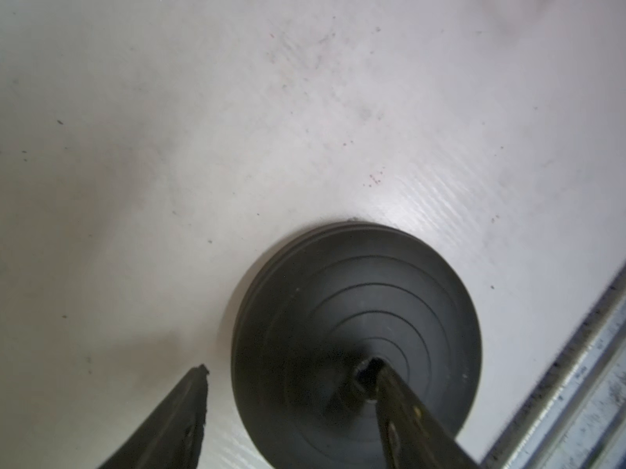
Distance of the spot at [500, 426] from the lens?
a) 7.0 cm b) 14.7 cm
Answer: b
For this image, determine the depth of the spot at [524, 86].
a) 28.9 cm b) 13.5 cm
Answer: b
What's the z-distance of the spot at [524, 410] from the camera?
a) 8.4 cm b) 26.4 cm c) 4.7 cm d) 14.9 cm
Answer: d
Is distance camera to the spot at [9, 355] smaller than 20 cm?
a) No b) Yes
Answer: b
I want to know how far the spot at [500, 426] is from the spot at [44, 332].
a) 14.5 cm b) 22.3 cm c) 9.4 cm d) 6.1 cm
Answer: b
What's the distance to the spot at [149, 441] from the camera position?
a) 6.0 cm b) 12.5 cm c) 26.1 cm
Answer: a
